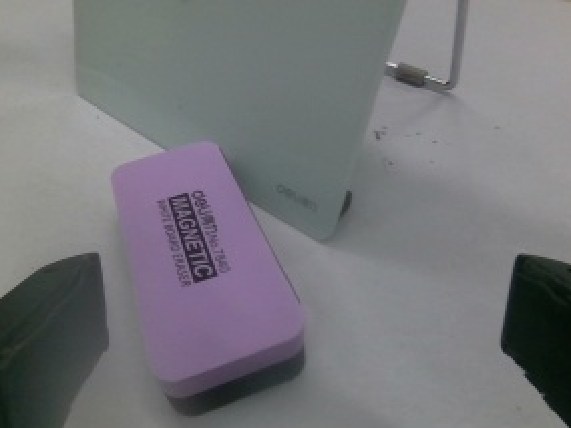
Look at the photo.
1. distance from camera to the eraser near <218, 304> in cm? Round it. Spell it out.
fourteen centimetres
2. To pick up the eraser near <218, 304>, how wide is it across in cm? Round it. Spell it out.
five centimetres
